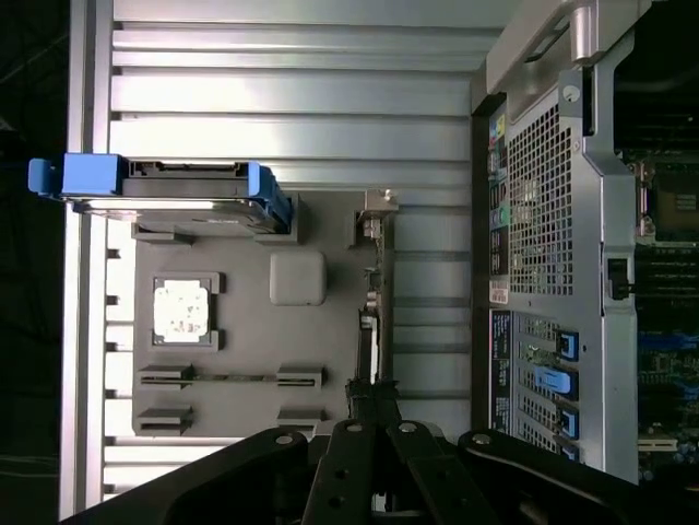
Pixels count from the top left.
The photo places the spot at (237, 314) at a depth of 36.2 centimetres.
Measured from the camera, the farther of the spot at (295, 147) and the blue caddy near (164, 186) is the spot at (295, 147).
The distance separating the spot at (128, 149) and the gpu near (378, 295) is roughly 25.7 centimetres.
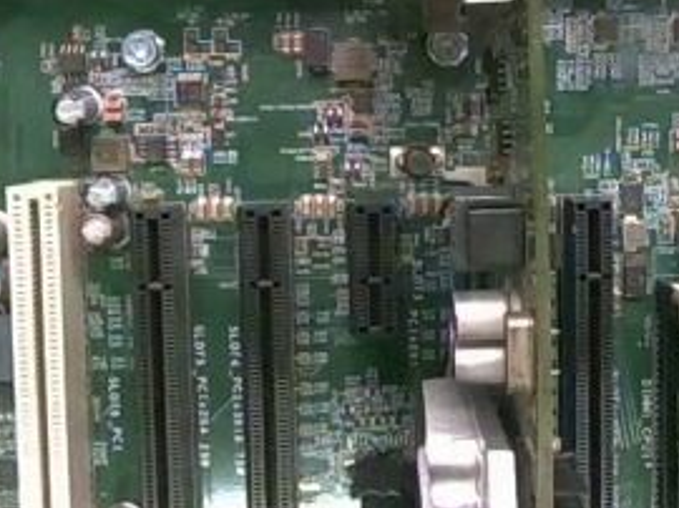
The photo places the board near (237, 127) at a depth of 19.2 centimetres.
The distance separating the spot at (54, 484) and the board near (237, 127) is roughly 7.5 centimetres.
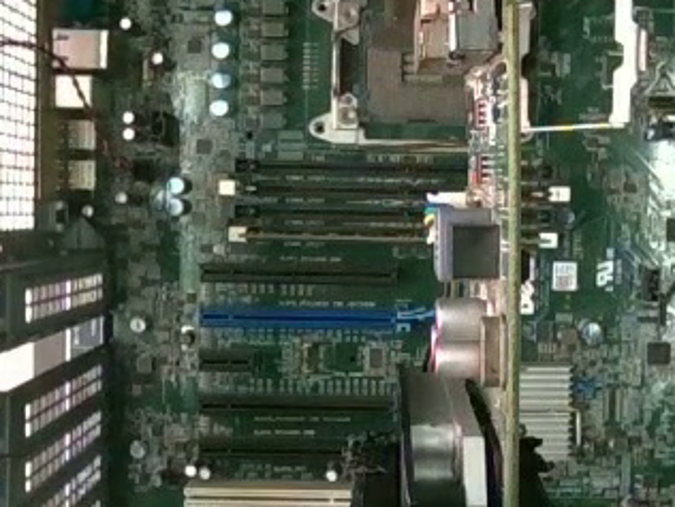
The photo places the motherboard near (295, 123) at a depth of 39.0 centimetres.
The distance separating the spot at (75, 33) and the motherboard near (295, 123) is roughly 10.2 centimetres.
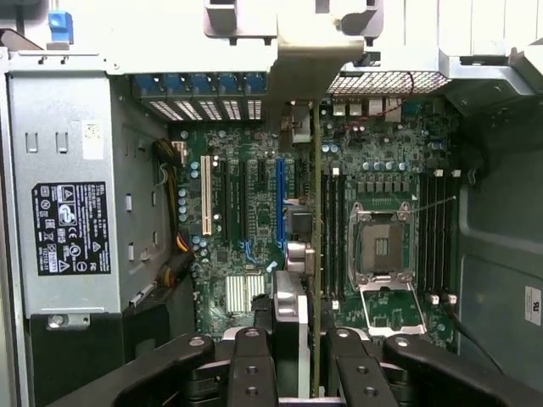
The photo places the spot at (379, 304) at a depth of 39.0 centimetres.
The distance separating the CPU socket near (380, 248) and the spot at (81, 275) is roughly 30.0 centimetres.
